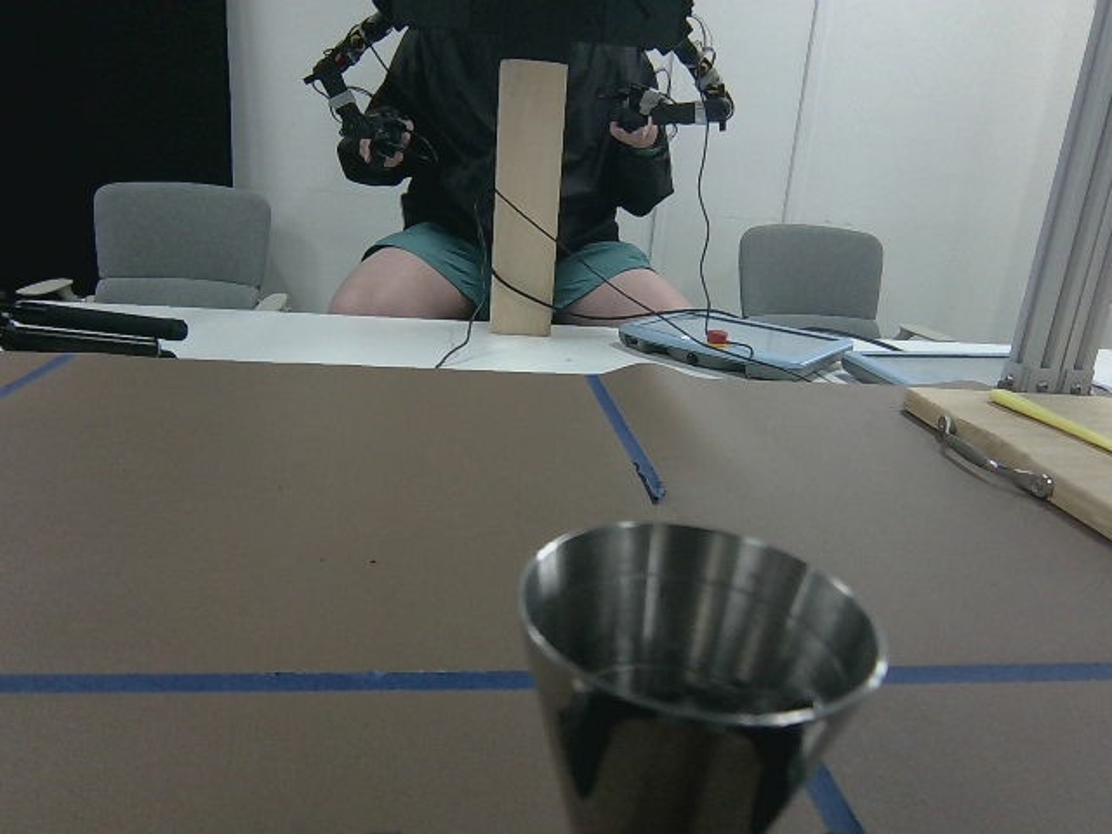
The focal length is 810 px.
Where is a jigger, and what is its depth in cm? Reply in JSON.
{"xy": [701, 661], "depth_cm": 12.8}
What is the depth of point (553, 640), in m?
0.122
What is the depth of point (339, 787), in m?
0.227
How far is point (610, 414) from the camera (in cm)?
56.9
